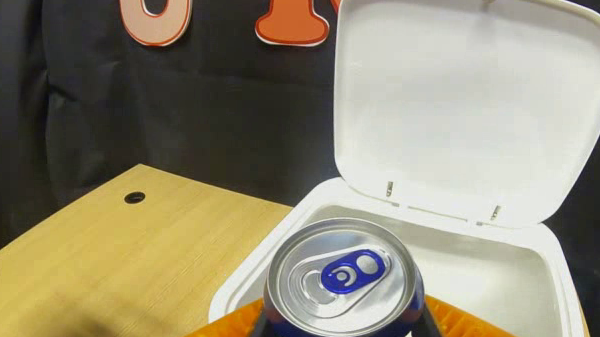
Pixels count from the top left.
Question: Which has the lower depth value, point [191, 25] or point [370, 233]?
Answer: point [370, 233]

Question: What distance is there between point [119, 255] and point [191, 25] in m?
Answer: 0.469 m

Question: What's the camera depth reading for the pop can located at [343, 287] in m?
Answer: 0.102 m

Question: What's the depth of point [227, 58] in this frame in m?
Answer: 0.482 m

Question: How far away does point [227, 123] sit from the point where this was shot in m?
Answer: 0.576 m

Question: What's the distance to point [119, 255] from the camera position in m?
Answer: 0.496 m

